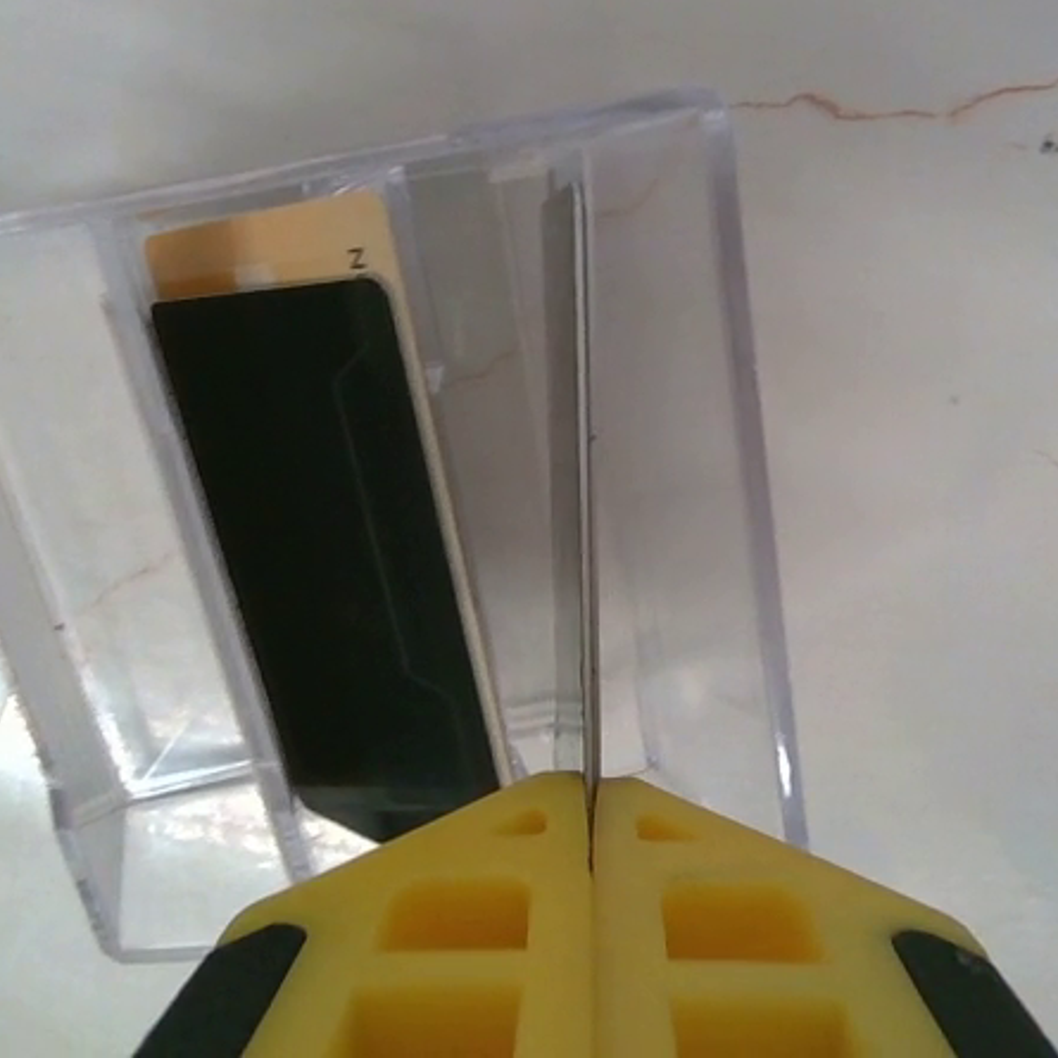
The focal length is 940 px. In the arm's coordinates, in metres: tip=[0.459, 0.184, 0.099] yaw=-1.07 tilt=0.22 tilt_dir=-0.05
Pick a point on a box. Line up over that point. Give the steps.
Box: pixel (543, 272)
Spot straight below the gripper: (545, 566)
Error right in the image ~ 0.000 m
Error up in the image ~ 0.050 m
Image right, in the arm's axes = (cos(yaw), sin(yaw)) = (cos(-1.07), sin(-1.07)) = (0.480, -0.877)
Image up, in the arm's axes = (-sin(yaw), cos(yaw)) = (0.877, 0.480)
Move = error right * image right + error up * image up = 0.000 * (0.480, -0.877) + 0.050 * (0.877, 0.480) = (0.044, 0.024) m
Target = tip + move = (0.459, 0.184) + (0.044, 0.024) = (0.503, 0.208) m
Distance to move = sqrt(0.044**2 + 0.024**2) = 0.050 m
Already lined up (within 0.02 m)? 0.050 >= 0.02, so no
